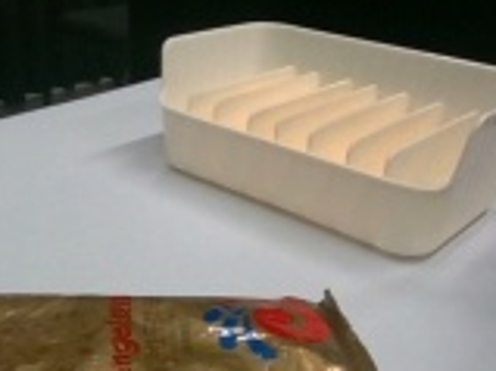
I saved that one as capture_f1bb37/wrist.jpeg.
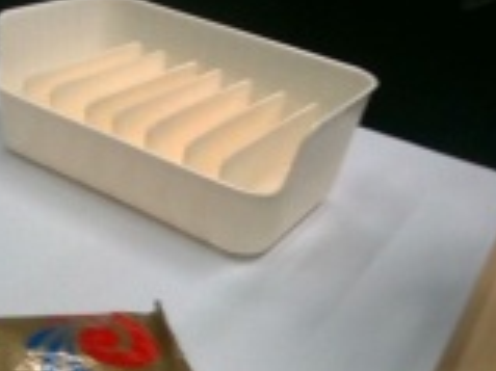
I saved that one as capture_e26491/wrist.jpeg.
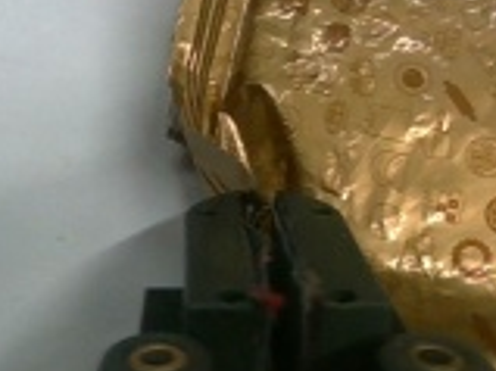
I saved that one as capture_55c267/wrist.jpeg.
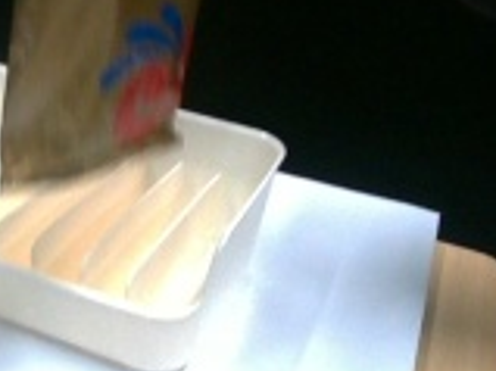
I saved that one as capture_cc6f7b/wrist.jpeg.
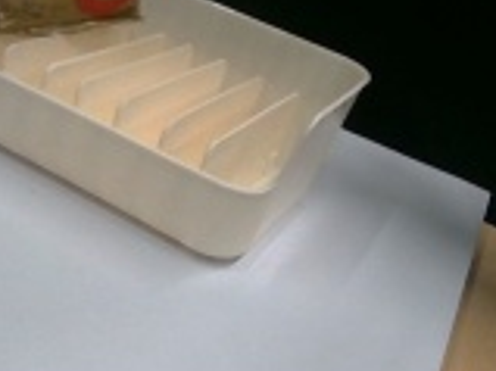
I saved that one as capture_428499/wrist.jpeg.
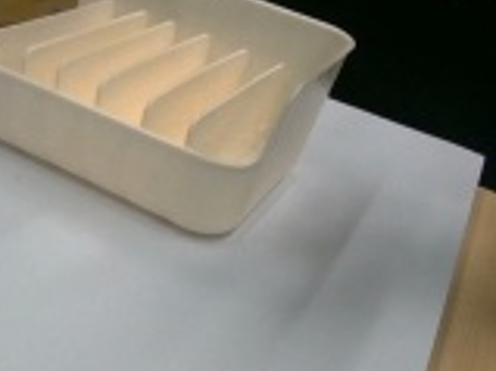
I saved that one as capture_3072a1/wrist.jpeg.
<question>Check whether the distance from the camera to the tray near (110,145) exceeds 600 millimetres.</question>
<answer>no</answer>
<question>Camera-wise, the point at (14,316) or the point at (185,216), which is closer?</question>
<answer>The point at (14,316) is nearer.</answer>
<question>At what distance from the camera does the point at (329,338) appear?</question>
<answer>Looks like 316 millimetres.</answer>
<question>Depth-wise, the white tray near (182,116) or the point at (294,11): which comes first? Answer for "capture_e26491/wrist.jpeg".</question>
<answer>The white tray near (182,116) is in front.</answer>
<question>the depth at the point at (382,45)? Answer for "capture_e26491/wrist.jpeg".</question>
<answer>About 917 millimetres.</answer>
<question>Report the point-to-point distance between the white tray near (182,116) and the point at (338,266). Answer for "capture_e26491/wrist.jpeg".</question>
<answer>About 135 millimetres.</answer>
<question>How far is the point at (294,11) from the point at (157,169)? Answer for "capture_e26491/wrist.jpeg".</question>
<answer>It comes to 677 millimetres.</answer>
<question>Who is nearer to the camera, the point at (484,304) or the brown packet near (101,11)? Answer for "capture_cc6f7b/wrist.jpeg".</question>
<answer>Looks like the brown packet near (101,11).</answer>
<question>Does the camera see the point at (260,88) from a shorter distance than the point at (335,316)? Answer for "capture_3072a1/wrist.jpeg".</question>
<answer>no</answer>
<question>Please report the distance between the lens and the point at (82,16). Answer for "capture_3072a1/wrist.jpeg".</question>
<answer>About 429 millimetres from the camera.</answer>
